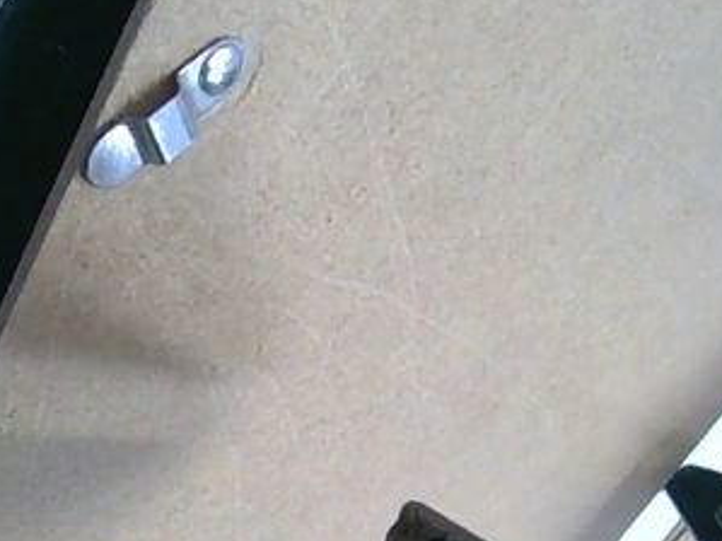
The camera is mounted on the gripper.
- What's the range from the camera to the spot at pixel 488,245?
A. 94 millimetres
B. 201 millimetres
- B
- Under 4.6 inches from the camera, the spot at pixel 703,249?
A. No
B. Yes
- A
